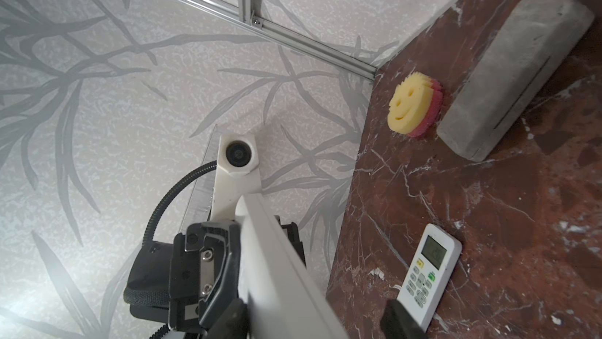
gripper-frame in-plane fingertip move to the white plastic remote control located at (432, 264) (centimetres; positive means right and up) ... [15.7, -15.9]
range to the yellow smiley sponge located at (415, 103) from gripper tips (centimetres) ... 38.9
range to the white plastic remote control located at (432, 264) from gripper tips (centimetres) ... 28.0
